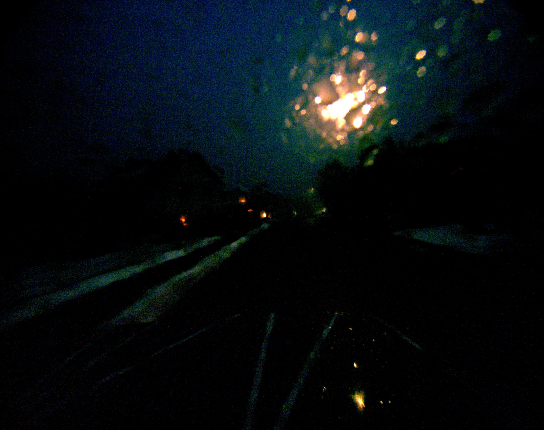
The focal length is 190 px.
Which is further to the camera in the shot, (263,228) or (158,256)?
(263,228)

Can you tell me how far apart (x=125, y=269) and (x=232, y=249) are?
3999 mm

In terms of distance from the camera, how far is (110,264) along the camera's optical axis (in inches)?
290

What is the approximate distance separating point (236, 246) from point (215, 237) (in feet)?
11.6

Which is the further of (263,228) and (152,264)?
(263,228)

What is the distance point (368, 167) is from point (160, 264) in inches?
1205

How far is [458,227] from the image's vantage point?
9875 millimetres

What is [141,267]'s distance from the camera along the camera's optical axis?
6.03 m

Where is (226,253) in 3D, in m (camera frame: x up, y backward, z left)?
(-1.51, -7.89, 1.93)

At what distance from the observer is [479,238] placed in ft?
25.7

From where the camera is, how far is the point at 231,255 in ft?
25.8

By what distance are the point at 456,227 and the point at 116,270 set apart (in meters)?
14.9

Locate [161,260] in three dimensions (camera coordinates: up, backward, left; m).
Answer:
(-1.51, -6.68, 3.90)

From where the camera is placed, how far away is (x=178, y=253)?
793cm

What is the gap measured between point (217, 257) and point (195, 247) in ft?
7.90

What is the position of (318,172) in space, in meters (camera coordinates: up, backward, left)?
(10.46, -45.10, -10.72)

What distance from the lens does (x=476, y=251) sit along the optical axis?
6.53 metres

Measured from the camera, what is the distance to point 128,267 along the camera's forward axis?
561 cm

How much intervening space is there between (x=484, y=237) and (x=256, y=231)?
12967mm

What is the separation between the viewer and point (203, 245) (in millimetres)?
9836
